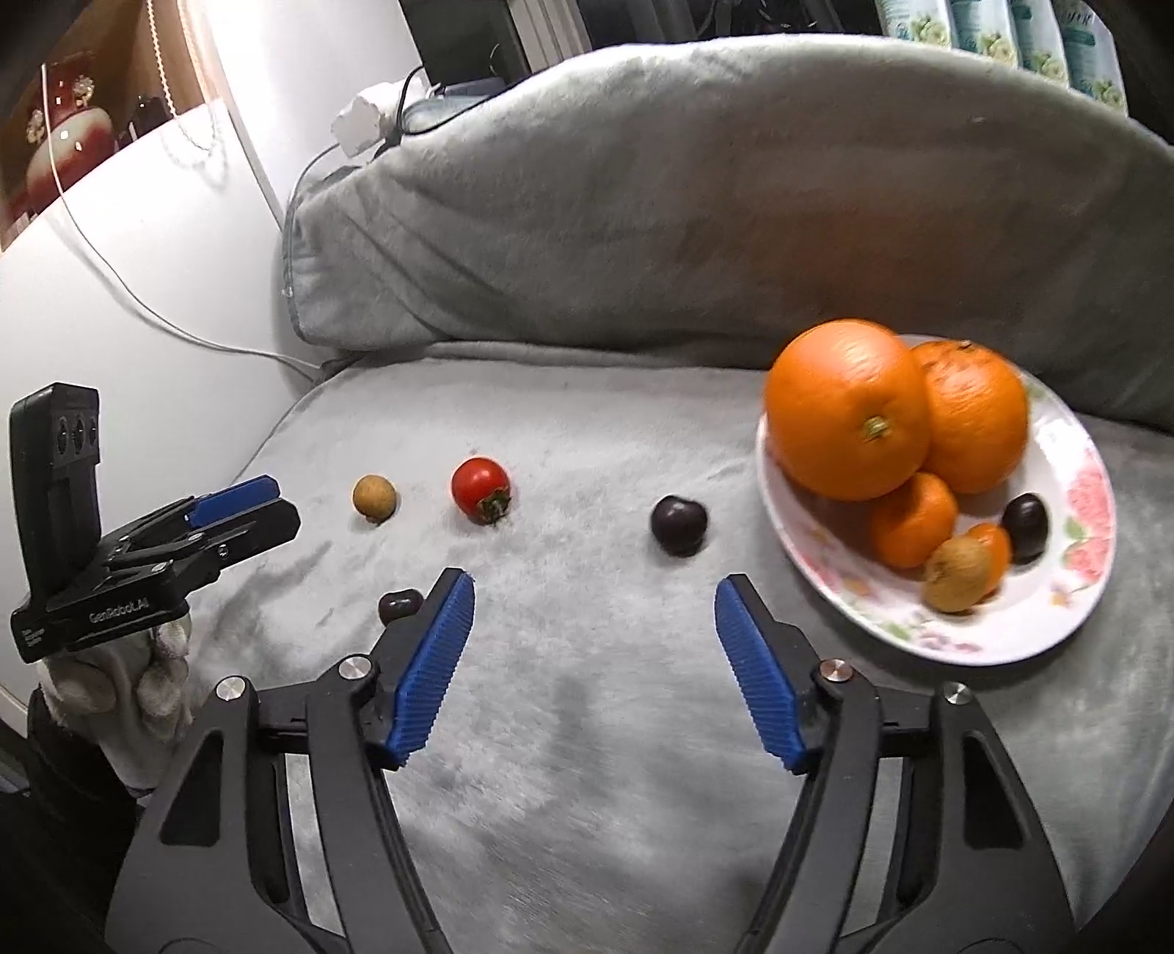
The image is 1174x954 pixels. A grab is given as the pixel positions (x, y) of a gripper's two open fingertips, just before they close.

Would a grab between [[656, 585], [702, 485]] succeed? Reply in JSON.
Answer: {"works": true}

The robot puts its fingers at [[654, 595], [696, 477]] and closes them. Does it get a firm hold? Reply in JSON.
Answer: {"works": true}

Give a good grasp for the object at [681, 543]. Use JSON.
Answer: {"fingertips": [[668, 572], [689, 497]]}

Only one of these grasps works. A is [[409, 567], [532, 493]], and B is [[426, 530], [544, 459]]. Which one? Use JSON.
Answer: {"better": "B", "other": "slips"}

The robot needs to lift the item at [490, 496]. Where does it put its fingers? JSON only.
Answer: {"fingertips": [[445, 525], [528, 472]]}

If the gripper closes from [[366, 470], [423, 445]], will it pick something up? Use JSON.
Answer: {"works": false, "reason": "misses"}

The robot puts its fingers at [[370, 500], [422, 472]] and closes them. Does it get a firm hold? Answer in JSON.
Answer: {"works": false, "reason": "finger_hits_object"}

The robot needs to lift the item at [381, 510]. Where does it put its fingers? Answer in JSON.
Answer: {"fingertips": [[351, 527], [406, 478]]}

